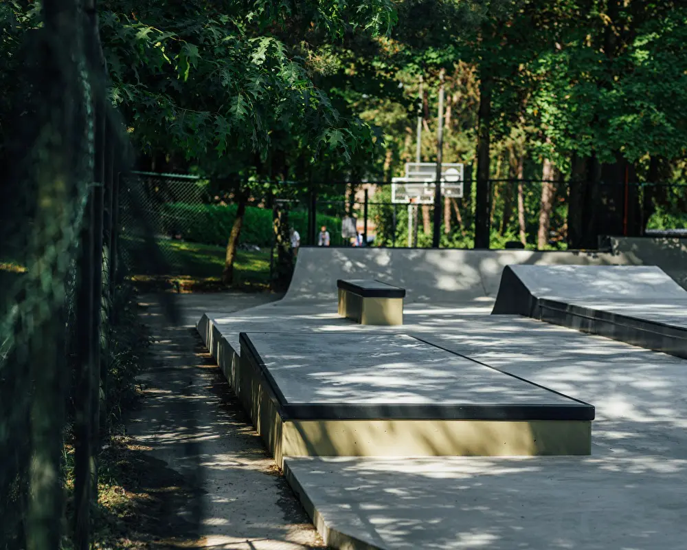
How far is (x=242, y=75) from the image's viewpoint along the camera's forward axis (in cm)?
739

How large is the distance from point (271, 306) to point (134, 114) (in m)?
13.1

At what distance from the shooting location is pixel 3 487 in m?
2.28

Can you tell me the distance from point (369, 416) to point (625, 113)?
696 inches

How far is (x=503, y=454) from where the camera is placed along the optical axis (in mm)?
6758

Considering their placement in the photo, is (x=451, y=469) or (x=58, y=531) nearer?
(x=58, y=531)

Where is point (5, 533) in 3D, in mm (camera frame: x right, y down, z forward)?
(-892, 682, 2504)

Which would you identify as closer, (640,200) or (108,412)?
(108,412)

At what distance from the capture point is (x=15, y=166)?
217 cm

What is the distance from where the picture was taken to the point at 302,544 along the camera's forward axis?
202 inches

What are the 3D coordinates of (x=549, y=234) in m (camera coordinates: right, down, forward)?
(11.05, -2.19, 50.84)

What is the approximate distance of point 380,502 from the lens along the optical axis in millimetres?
5520

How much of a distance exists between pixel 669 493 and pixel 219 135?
4.05 meters

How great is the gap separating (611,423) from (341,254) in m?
15.2

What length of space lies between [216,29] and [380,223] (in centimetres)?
2700

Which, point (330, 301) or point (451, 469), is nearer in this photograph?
point (451, 469)

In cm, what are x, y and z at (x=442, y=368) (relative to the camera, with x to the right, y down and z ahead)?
(93, 88, 893)

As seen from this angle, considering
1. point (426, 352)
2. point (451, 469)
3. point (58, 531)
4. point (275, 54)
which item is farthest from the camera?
point (426, 352)

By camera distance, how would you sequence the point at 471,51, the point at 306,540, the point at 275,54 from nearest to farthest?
the point at 306,540 < the point at 275,54 < the point at 471,51

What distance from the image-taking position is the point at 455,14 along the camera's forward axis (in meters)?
20.3

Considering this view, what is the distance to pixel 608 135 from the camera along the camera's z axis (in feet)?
74.0

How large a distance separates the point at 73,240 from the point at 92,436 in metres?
1.21

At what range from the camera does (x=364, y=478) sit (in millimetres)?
6094
